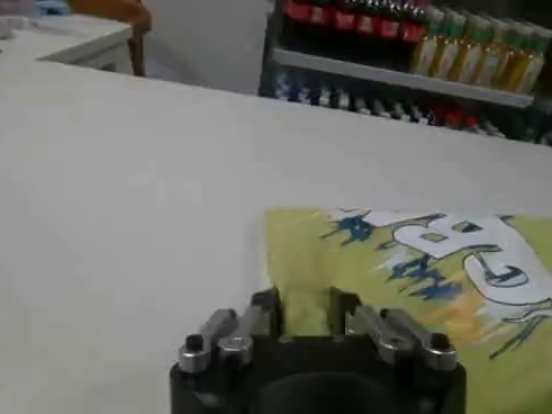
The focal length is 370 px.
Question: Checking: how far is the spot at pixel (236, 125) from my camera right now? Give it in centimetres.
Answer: 46.0 centimetres

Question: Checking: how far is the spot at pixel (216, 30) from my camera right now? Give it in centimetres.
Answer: 171.7 centimetres

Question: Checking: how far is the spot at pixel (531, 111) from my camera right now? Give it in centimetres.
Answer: 126.2 centimetres

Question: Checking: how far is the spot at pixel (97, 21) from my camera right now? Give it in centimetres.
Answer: 83.8 centimetres

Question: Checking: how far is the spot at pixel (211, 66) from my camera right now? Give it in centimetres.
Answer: 180.4 centimetres

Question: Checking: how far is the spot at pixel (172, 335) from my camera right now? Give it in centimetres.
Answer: 20.0 centimetres

